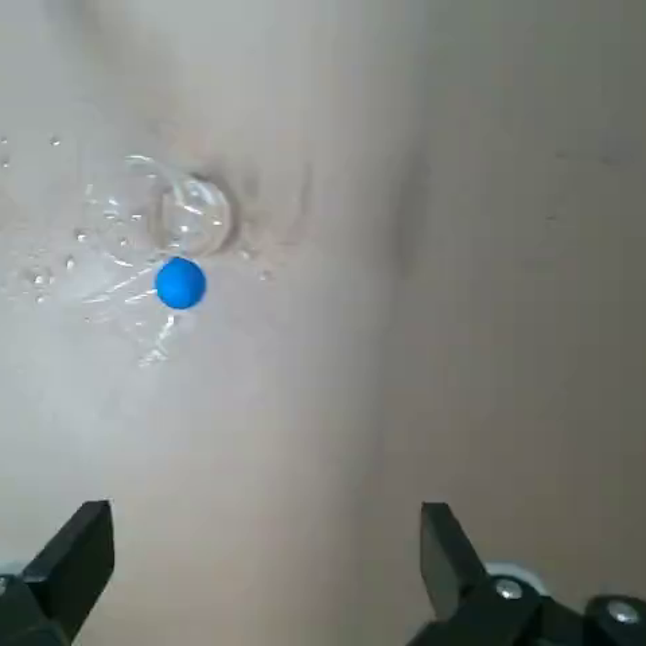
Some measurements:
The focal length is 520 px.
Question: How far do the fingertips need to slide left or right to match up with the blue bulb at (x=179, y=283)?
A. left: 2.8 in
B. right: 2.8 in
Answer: A

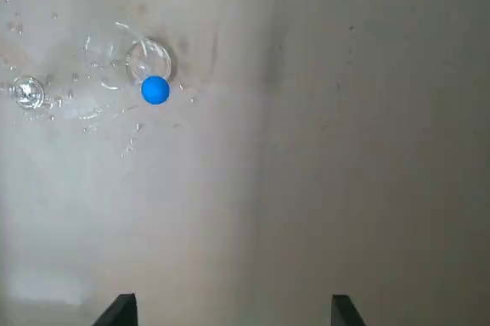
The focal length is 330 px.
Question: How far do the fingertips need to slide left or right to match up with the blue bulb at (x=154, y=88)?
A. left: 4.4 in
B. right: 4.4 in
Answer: A

